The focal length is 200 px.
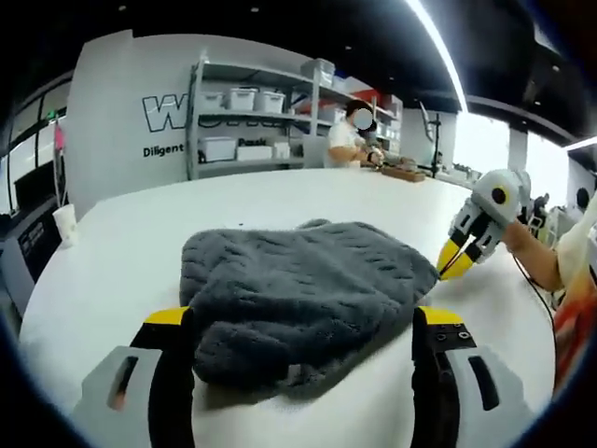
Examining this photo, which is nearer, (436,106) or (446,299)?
(446,299)

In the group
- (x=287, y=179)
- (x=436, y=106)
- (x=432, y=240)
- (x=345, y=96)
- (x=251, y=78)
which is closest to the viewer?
(x=432, y=240)

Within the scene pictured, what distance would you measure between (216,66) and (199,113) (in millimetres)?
602

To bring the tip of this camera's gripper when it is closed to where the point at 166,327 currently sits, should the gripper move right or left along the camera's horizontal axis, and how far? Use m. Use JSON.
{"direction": "left", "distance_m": 0.064}

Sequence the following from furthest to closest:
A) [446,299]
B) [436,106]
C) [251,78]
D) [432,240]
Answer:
[436,106] > [251,78] > [432,240] > [446,299]

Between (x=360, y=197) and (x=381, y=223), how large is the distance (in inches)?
9.00

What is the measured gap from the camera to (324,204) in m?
0.517

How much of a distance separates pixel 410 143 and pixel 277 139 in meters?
4.165

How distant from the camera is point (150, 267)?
0.699ft

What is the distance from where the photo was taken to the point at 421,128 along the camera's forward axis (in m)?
4.424

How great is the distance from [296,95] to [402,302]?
3342mm

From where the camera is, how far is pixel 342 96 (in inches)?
107.67

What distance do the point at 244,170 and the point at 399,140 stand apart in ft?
13.492

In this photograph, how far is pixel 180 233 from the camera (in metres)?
0.314

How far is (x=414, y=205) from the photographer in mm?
580

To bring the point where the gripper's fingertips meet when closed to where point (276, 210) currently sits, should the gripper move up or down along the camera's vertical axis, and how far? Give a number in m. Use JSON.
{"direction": "up", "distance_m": 0.081}

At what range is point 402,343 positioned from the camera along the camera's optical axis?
5.52 inches

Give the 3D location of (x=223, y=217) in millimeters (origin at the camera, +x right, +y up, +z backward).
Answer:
(-171, 14, -403)

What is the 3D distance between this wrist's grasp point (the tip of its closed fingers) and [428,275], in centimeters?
15.0

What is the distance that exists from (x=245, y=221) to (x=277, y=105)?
2.138 metres

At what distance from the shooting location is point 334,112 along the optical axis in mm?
2770

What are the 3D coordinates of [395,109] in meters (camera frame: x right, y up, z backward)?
(2.383, 2.901, -4.027)

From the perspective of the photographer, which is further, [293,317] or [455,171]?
[455,171]

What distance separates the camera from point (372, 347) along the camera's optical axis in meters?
0.139

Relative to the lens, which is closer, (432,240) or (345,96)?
(432,240)

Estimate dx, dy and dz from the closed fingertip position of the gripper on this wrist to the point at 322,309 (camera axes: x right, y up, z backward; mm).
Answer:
(16, -8, -2)

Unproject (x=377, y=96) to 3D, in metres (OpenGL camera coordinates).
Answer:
(1.947, 3.301, -4.111)
